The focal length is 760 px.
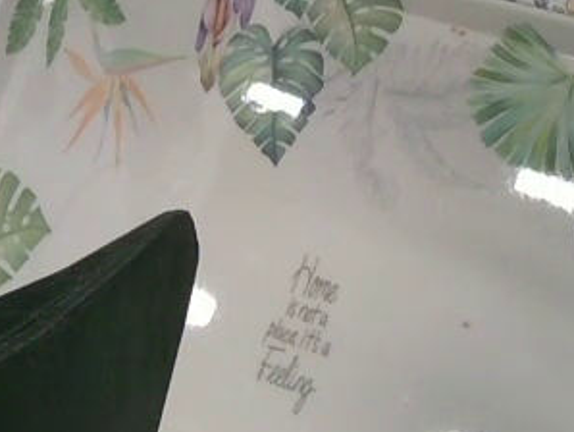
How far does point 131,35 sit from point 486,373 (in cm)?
24.5

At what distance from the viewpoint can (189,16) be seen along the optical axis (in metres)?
0.385

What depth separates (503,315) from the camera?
0.298m

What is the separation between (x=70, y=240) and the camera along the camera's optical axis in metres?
0.405

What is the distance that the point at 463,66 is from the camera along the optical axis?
12.39 inches

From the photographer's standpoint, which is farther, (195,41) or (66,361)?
(195,41)

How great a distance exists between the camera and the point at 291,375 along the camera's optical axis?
33.9 centimetres

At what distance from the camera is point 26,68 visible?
43.4 centimetres

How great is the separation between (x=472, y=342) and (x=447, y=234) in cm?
4.4

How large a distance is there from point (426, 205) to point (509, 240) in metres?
0.038

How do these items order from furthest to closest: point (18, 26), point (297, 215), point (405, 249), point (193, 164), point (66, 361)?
point (18, 26)
point (193, 164)
point (297, 215)
point (405, 249)
point (66, 361)

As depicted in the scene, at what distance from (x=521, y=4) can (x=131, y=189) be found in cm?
20.8

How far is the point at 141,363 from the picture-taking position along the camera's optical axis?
126mm

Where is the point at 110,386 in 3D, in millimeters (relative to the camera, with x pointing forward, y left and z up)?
(113, 24, -23)

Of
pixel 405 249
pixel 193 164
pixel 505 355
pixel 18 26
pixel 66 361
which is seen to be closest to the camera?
pixel 66 361

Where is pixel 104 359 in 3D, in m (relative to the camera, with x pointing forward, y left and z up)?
(0.111, 0.024, -0.019)

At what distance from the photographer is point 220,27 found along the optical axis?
37.5 centimetres

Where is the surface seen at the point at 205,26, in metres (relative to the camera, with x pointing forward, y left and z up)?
(0.380, 0.041, 0.095)

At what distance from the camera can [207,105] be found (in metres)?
0.374

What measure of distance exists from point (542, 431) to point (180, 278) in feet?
0.647

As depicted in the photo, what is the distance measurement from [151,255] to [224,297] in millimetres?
233

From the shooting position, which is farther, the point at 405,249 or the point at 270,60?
the point at 270,60

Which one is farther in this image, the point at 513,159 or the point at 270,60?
the point at 270,60
